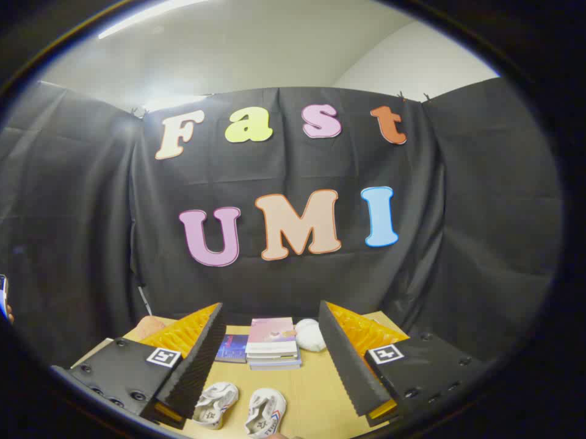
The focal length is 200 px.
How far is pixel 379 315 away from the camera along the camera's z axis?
74.9cm

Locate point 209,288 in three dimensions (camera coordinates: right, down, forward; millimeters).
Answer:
(-411, 389, 874)

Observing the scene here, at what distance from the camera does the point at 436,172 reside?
2.897 ft

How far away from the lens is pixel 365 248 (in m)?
0.888

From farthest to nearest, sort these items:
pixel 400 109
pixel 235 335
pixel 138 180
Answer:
pixel 400 109
pixel 138 180
pixel 235 335

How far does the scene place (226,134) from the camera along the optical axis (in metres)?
0.922

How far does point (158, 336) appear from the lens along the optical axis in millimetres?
71

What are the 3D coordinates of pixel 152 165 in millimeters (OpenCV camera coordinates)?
(-757, -353, 867)

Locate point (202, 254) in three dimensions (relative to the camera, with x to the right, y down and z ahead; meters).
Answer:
(-0.432, 0.193, 0.882)

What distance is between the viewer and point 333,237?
894 mm

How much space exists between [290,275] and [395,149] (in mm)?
923

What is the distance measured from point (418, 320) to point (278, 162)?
1244mm

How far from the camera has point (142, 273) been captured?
2.655 feet

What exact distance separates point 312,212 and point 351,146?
0.448m

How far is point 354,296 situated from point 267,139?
976 mm

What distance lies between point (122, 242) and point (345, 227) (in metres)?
1.114

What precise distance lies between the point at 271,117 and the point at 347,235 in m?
0.788

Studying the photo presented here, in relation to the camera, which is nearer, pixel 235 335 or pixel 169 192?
pixel 235 335

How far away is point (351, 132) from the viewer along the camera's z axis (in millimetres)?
930

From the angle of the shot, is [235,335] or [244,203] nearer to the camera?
[235,335]

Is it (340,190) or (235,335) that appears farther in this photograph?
(340,190)

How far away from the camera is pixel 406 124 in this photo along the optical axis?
926 millimetres

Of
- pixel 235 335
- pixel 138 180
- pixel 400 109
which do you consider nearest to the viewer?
pixel 235 335
